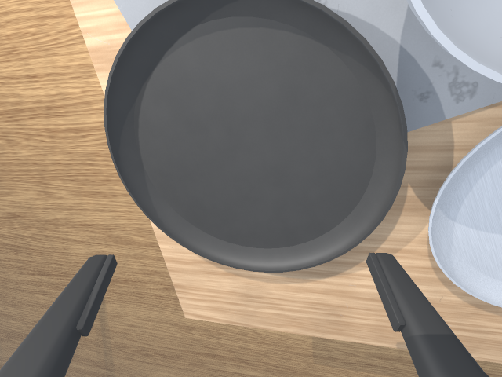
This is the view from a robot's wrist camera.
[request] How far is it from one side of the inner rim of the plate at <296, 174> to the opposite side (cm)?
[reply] 22.3 centimetres.
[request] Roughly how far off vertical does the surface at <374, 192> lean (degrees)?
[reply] 62°.
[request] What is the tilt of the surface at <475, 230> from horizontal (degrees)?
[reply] 0°.
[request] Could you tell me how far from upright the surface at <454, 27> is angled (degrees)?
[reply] 27°.
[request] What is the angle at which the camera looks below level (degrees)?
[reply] 55°.
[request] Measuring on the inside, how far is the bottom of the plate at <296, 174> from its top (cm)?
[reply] 1.4 centimetres.
